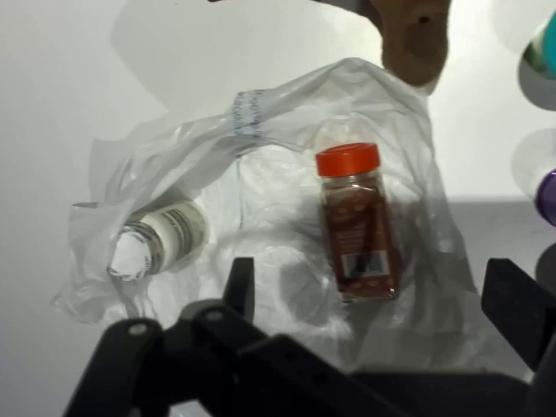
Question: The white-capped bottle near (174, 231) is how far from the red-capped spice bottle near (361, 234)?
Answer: 133 millimeters

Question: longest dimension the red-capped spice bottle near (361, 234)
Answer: 108 millimeters

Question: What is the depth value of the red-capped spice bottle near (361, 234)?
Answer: 286 millimeters

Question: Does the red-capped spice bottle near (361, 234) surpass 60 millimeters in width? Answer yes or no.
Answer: no

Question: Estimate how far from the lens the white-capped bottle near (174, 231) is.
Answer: 309 millimeters

